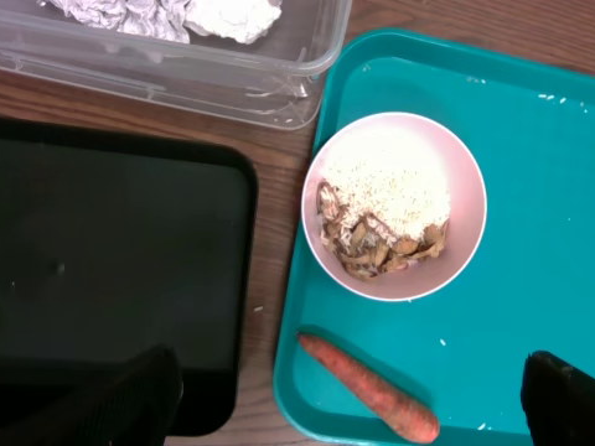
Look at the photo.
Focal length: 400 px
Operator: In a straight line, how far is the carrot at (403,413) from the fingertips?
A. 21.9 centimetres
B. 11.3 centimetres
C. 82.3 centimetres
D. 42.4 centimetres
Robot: A. 21.9 centimetres
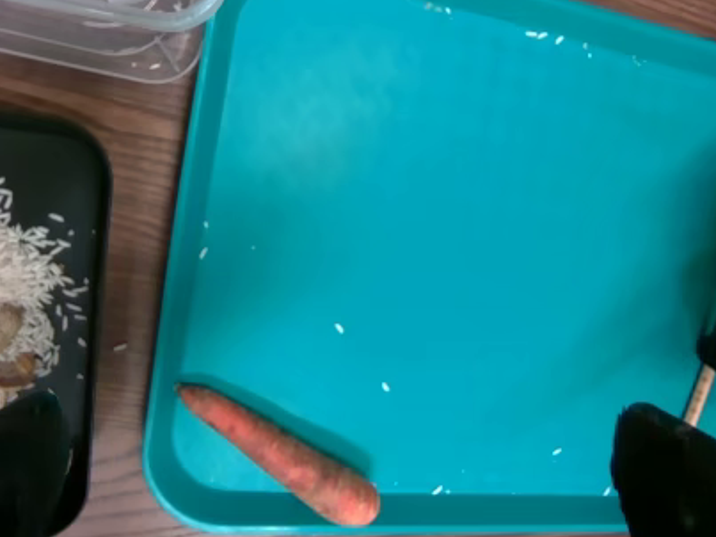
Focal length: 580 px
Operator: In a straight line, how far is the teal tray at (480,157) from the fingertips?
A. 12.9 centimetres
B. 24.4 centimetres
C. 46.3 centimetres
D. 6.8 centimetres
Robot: B. 24.4 centimetres
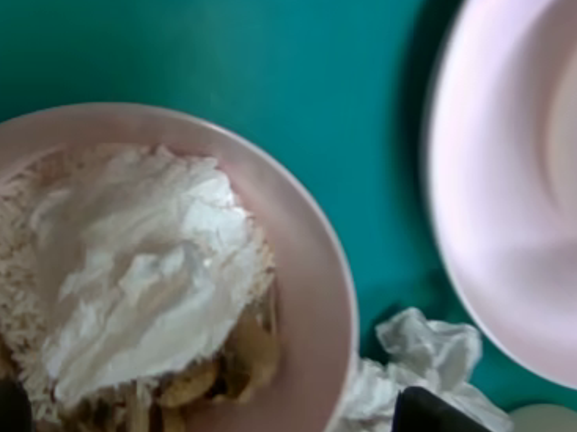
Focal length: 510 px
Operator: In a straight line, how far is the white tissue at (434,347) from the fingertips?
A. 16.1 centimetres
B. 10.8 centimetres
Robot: B. 10.8 centimetres
